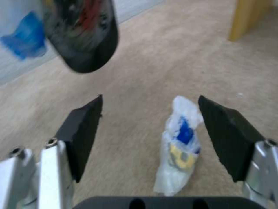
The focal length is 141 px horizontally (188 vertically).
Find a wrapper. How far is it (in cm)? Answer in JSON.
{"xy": [179, 148], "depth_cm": 25.0}
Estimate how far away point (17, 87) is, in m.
0.581
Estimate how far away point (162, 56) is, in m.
0.572
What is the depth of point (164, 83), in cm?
47.1
